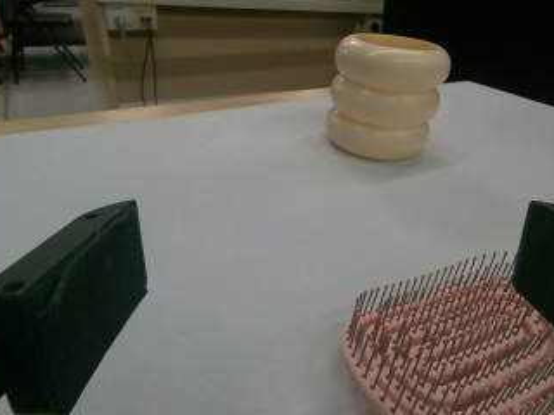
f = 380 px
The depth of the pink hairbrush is 16.7 centimetres.
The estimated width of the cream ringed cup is 9.8 centimetres.
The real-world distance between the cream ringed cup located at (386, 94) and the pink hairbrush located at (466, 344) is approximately 22.2 centimetres.
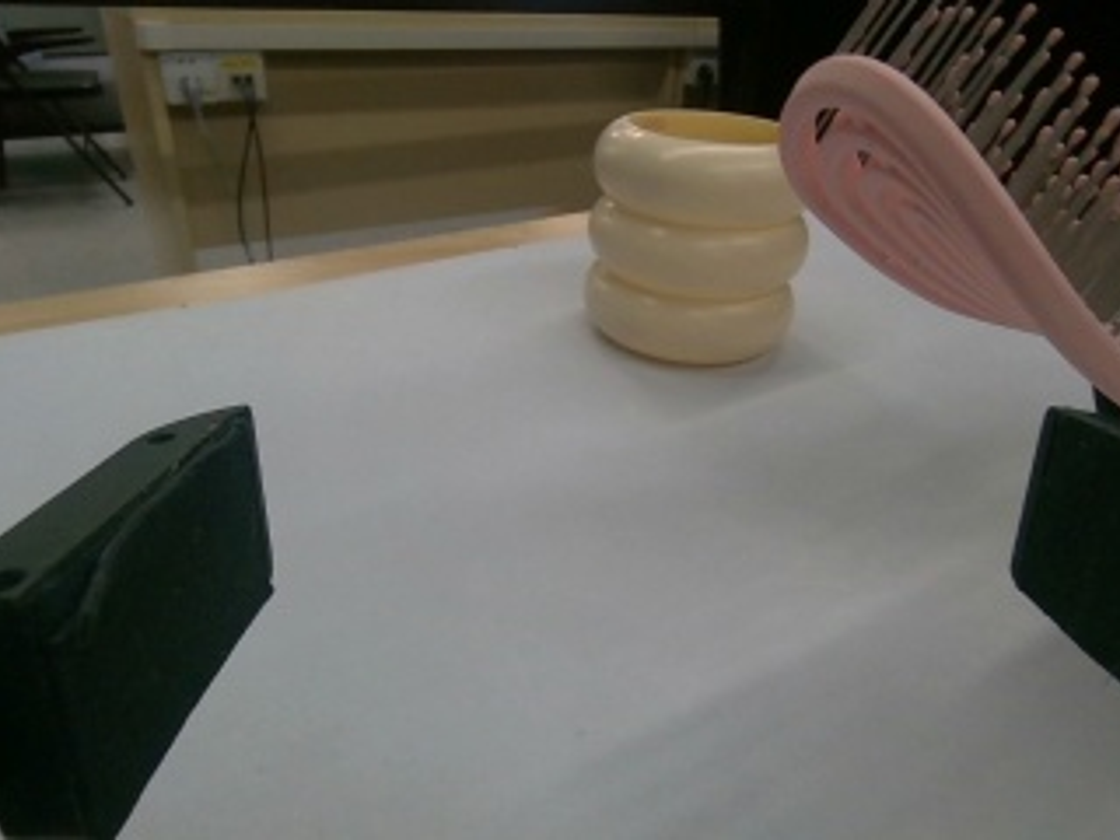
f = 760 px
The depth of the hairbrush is 12.0 centimetres.
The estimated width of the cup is 9.8 centimetres.
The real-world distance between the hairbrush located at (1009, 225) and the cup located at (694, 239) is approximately 21.0 centimetres.
